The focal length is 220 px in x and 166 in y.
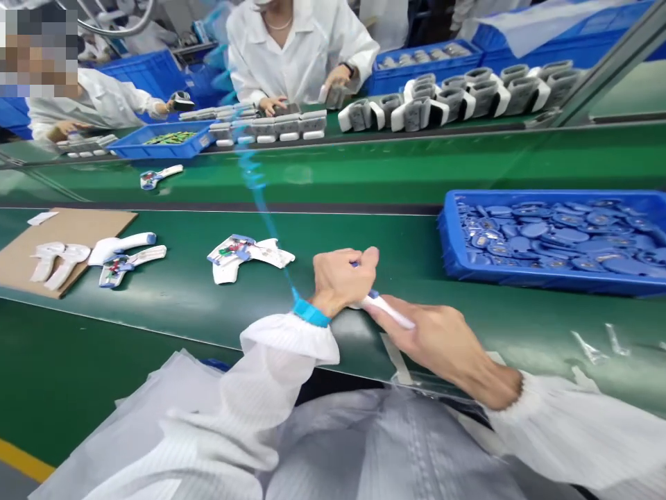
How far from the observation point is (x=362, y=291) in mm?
283

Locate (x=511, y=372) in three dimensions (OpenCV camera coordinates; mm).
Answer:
(159, 152, 250)

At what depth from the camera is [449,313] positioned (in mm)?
264

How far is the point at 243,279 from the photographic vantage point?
381 mm

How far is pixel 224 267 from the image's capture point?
367 mm

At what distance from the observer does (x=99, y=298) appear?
1.175 feet

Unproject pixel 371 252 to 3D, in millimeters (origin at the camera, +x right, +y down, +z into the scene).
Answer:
(48, 5, 313)

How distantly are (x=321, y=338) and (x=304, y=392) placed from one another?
0.906ft

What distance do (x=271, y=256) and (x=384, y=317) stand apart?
21.5 cm

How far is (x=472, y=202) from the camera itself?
0.422 metres

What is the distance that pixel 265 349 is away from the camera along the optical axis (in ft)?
0.774

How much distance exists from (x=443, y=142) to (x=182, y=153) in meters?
0.805

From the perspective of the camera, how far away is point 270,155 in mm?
733

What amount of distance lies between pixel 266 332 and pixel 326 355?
7.3 cm

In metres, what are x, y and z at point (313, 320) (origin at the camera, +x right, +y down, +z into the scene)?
(-0.025, 0.110, 0.259)

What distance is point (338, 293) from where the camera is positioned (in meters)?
0.275
